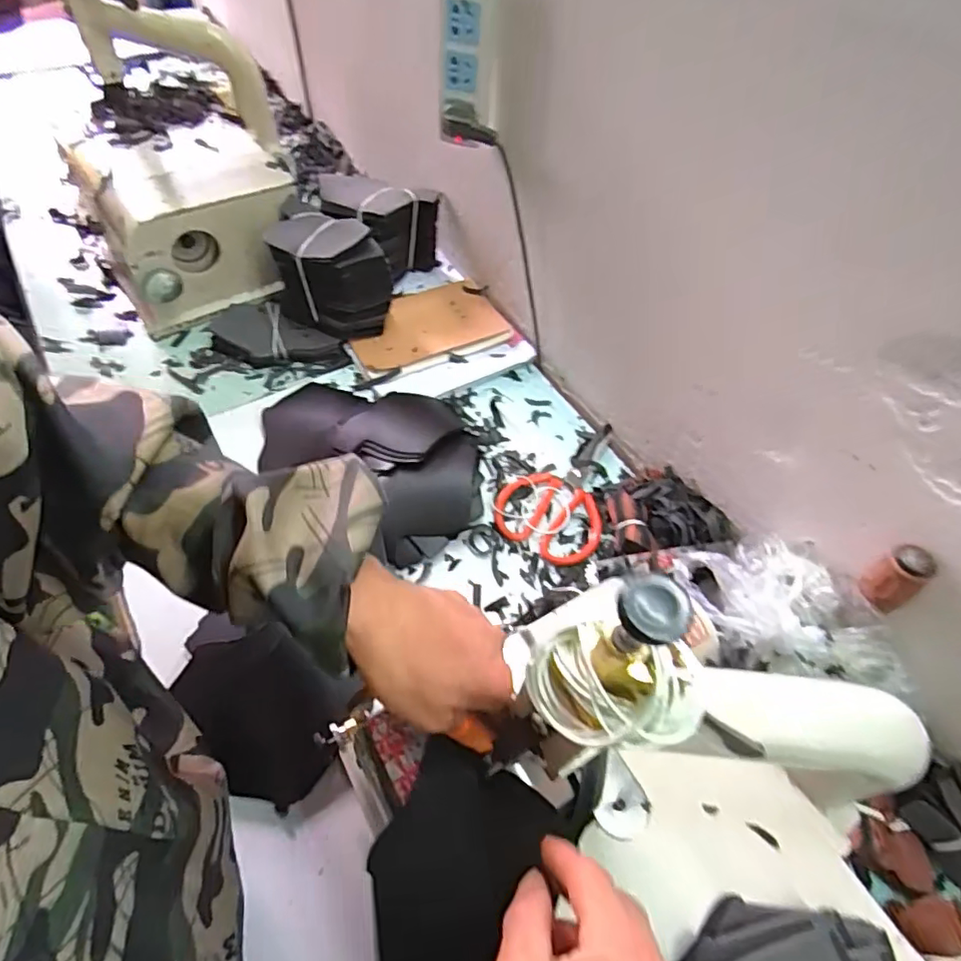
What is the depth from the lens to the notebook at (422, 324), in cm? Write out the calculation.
Edge pixels: (351, 353), (497, 309)
Actual size parallel to the image plane ≈ 20.6 cm
Size in the image = √((497 - 351)² + (353 - 309)²) = 152 px
Focal length ≈ 570 px
Depth = focal length × actual size / size in the image = 570 × 20.6 / 152 = 77.2 cm
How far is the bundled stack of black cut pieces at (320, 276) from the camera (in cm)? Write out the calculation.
Edge pixels: (280, 276), (392, 276)
Actual size parallel to the image plane ≈ 14.4 cm
Size in the image = 392 - 280 = 112 px
Depth = focal length × actual size / size in the image = 570 × 14.4 / 112 = 73.3 cm
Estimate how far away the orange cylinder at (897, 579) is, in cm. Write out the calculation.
Edge pixels: (867, 601), (929, 552)
Actual size parallel to the image plane ≈ 5.9 cm
Size in the image = √((929 - 867)² + (601 - 552)²) = 79 px
Depth = focal length × actual size / size in the image = 570 × 5.9 / 79 = 42.6 cm
